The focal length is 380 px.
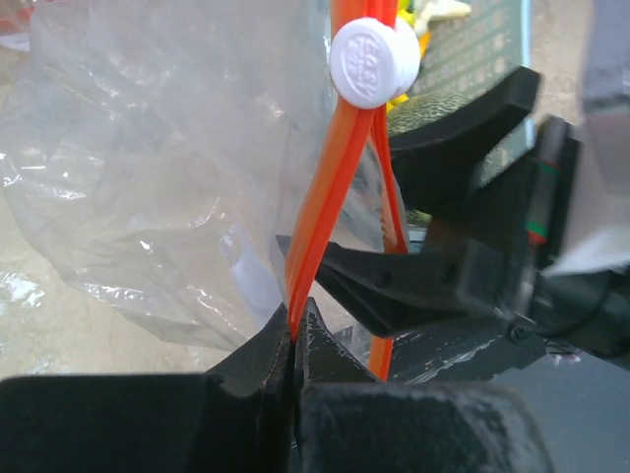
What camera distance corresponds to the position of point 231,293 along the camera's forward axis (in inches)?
15.55

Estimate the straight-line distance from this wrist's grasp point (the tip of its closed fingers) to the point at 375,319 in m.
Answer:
0.054

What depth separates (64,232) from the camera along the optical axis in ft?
1.130

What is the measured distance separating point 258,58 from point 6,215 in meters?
0.267

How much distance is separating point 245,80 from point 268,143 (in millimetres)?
65

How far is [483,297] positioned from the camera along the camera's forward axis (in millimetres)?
116

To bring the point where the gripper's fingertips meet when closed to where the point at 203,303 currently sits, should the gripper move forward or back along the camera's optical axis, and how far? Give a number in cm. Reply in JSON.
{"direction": "forward", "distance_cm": 23.8}

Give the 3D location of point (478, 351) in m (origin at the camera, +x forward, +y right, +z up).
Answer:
(0.517, 0.216, -0.151)

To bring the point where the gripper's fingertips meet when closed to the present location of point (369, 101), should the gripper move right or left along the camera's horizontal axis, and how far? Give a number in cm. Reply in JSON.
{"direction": "right", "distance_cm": 1.9}

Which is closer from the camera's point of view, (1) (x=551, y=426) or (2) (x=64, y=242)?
(2) (x=64, y=242)

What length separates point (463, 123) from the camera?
0.526 feet

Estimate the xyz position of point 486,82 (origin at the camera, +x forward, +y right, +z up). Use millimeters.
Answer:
(371, 163, 154)

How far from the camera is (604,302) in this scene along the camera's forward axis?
14.7cm

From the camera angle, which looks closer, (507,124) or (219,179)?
(507,124)

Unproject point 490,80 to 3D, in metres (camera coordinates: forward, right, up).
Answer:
(0.367, 0.165, 0.154)

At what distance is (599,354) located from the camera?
162 mm

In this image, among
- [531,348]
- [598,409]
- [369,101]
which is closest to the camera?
[369,101]

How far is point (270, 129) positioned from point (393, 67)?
0.311m

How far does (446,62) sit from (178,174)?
0.309 metres

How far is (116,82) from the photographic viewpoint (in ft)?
1.176

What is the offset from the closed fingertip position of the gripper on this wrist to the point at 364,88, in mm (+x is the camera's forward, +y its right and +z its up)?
(-64, 18, 58)

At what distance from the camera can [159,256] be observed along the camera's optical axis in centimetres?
37.3

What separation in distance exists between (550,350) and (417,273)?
1.823 feet

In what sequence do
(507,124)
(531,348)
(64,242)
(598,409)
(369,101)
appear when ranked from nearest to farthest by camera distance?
(369,101), (507,124), (64,242), (531,348), (598,409)

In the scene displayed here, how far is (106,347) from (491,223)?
0.358 m

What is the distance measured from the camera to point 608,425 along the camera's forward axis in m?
0.615

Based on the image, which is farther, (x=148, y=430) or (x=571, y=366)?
(x=571, y=366)
